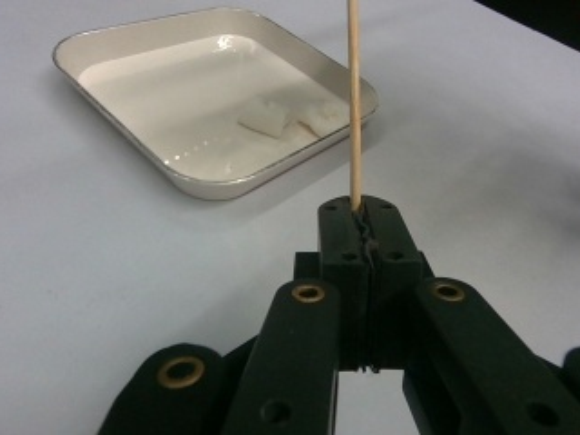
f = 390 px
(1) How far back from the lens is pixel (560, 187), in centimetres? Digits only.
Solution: 25.2
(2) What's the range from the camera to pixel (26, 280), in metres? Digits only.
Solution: 0.157
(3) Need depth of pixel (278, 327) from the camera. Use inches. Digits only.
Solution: 2.5
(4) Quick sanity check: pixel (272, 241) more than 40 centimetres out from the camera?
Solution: no
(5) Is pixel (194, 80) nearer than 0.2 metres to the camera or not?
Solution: no
